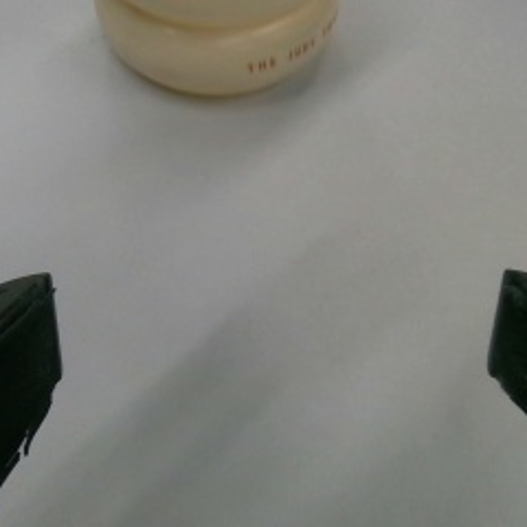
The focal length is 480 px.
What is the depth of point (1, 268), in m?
0.164
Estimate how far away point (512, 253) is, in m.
0.169
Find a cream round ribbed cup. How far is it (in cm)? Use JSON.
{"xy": [209, 47], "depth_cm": 17.0}
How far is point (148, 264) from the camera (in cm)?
16.5
